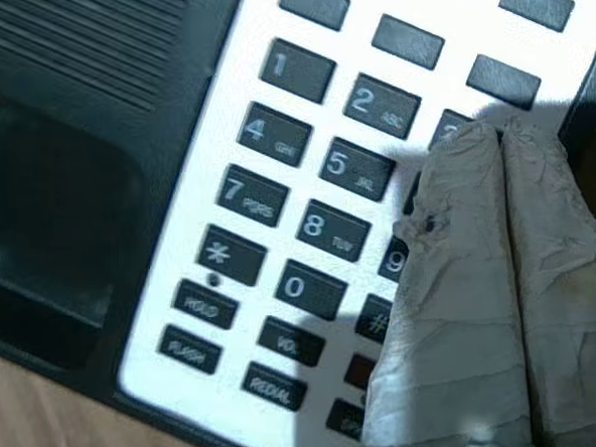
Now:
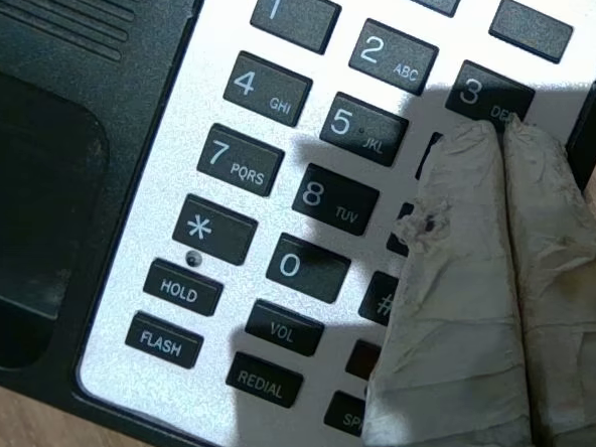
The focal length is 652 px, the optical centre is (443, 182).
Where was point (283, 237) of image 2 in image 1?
[289, 262]
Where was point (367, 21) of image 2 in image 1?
[359, 75]
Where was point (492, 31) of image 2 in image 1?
[469, 83]
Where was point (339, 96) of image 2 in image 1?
[335, 140]
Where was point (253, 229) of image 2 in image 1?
[263, 255]
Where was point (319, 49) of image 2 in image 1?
[318, 100]
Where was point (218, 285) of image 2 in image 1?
[235, 303]
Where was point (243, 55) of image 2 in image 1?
[254, 106]
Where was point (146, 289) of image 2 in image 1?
[174, 305]
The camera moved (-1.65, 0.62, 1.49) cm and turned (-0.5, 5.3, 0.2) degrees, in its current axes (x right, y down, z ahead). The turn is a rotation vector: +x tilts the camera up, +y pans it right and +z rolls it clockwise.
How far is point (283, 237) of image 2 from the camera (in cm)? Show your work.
In image 1: (289, 262)
Lens distortion: small
Without the rotation = (289, 262) rotated by (0.5, -5.3, -0.2) degrees = (224, 259)
Disparity in x = 224 - 283 = -59 px
Pixels from centre = 224 - 443 = -219 px
Depth = (focal length × move right - pixels from centre × move ahead) / disparity = (652 × (-1.65) - (-219) × 1.49) / (-59) = (-1075.8 - (-326.31)) / (-59) = -749.49 / (-59) = 12.7 cm
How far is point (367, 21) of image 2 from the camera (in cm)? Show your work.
In image 1: (359, 75)
Lens distortion: small
Without the rotation = (359, 75) rotated by (0.5, -5.3, -0.2) degrees = (296, 68)
Disparity in x = 296 - 367 = -71 px
Pixels from centre = 296 - 443 = -147 px
Depth = (focal length × move right - pixels from centre × move ahead) / disparity = (652 × (-1.65) - (-147) × 1.49) / (-71) = (-1075.8 - (-219.03)) / (-71) = -856.77 / (-71) = 12.1 cm
